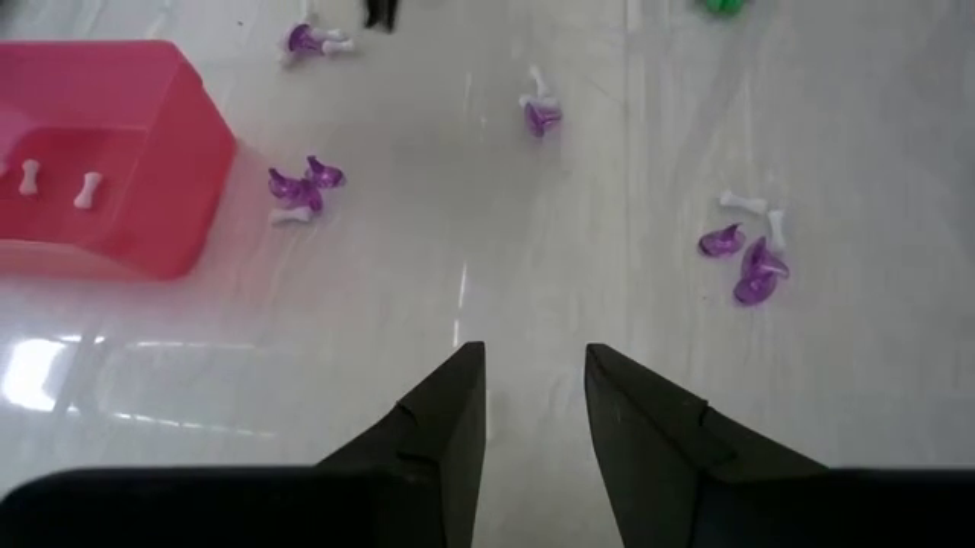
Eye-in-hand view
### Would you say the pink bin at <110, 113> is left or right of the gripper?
Left, judging by the image.

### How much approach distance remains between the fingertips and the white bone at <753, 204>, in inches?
Looks like 6.7 inches.

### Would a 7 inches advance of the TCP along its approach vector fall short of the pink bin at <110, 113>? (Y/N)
Y

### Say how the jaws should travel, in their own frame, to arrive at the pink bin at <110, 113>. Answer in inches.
Move the gripper 10.4 inches to the left, 1.9 inches up and 9.6 inches forward.

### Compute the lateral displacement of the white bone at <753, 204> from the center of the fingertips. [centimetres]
From here, 13.3 centimetres to the right.

